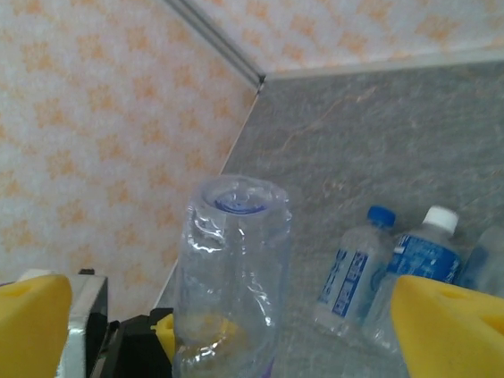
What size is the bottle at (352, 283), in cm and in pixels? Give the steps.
Actual size ~ 16.0 cm
Opposite edges: (333, 332), (382, 207)
Size in pixels = sqrt((382 - 333)**2 + (332 - 207)**2) = 134 px
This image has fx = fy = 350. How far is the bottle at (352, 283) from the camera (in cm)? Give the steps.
Distance = focal length * actual size / size in pixels = 350 * 16.0 / 134 = 41.8 cm
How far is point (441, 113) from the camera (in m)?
0.483
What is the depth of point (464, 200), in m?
0.411
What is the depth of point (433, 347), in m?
0.076
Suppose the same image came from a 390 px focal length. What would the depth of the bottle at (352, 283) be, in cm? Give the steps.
Distance = focal length * actual size / size in pixels = 390 * 16.0 / 134 = 46.6 cm
